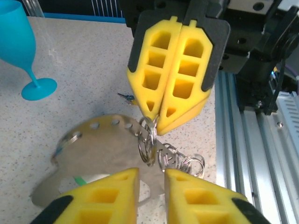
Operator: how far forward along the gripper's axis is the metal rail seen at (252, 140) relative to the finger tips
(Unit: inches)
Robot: 7.4
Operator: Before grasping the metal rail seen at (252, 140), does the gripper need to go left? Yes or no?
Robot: no
